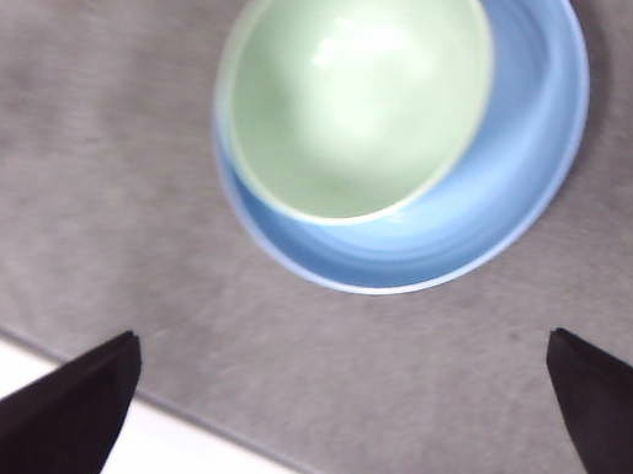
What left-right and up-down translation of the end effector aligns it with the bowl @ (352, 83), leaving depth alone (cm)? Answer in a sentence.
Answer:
Go 0.5 cm to the right and 2.7 cm up.
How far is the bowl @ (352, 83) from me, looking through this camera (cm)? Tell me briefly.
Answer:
Roughly 32.3 cm.
